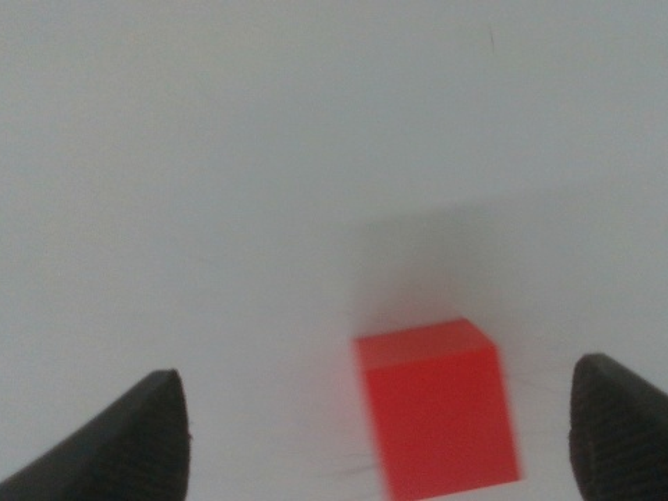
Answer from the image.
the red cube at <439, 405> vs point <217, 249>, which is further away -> Point <217, 249>
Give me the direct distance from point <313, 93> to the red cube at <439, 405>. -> About 13.0 cm
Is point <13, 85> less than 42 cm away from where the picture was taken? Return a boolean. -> True
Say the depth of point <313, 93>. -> About 25.1 cm
